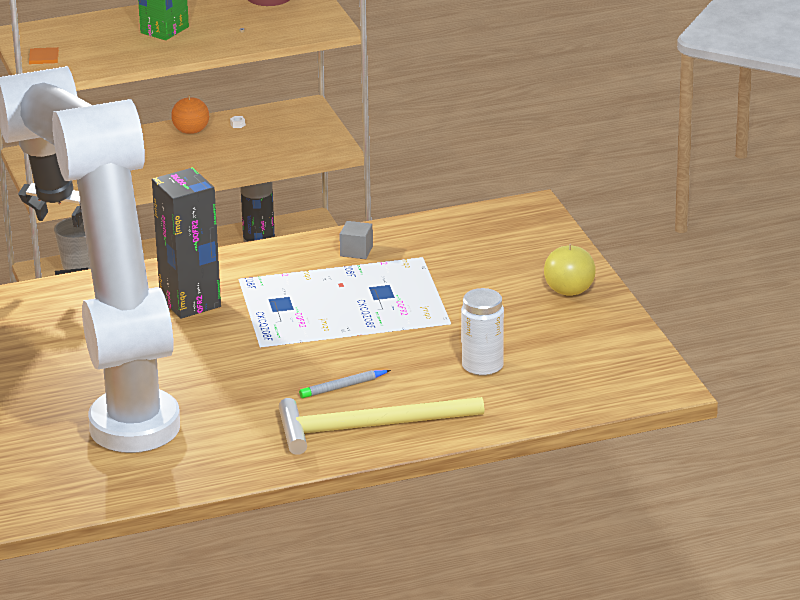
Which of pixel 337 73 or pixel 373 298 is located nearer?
pixel 373 298

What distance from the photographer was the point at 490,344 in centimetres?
429.4

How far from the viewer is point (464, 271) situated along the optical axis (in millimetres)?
4592

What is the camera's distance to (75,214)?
4.489 metres

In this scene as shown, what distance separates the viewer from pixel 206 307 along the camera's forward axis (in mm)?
4496

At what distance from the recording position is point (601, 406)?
167.30 inches

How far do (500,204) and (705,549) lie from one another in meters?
0.942

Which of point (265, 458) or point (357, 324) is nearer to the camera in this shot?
point (265, 458)

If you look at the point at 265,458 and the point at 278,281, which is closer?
the point at 265,458

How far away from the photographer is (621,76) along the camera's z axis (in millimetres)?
7047

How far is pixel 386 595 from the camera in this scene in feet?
17.261

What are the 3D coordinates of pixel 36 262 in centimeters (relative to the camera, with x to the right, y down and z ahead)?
(-68.1, -7.0, 544.8)

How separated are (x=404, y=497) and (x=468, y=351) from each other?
49.53 inches

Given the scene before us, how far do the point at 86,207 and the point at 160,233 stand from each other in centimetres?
39.0

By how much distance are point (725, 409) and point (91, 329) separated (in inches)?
78.76

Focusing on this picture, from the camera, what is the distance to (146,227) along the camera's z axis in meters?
6.444

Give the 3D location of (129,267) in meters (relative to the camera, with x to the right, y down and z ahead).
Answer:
(-0.380, -0.046, 4.083)
